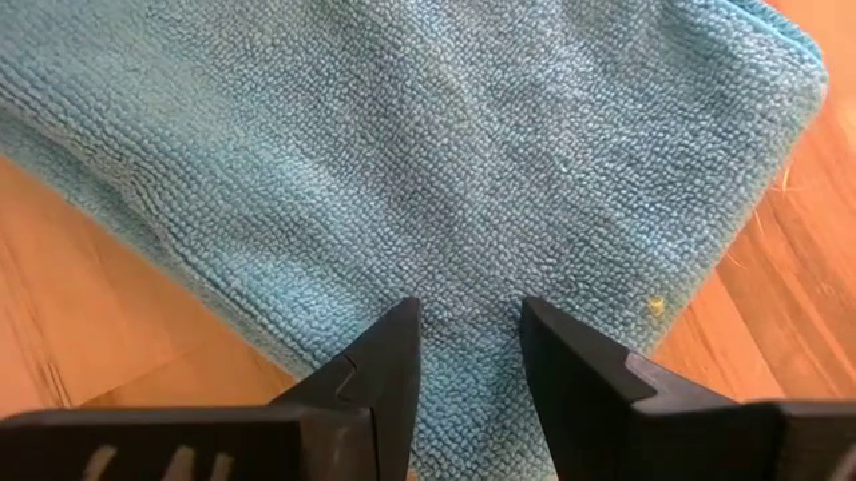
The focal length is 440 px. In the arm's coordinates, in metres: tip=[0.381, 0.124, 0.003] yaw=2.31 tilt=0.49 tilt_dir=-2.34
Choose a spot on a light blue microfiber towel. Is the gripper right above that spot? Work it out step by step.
Light blue microfiber towel: pixel (355, 154)
Going straight down, the gripper lands at: (472, 315)
Offset right in the picture ~ -0.032 m
Offset up in the picture ~ 0.044 m
Picture right, in the arm's axes = (cos(yaw), sin(yaw)) = (cos(2.31), sin(2.31)) = (-0.674, 0.739)
Picture up, in the arm's axes = (-sin(yaw), cos(yaw)) = (-0.739, -0.674)
Move = offset right * picture right + offset up * picture up = -0.032 * (-0.674, 0.739) + 0.044 * (-0.739, -0.674) = (-0.011, -0.053) m
New position = tip + move = (0.381, 0.124) + (-0.011, -0.053) = (0.370, 0.071) m
Distance to move = sqrt((-0.011)**2 + (-0.053)**2) = 0.054 m
Lined up (within 0.02 m)? 0.054 >= 0.02, so no
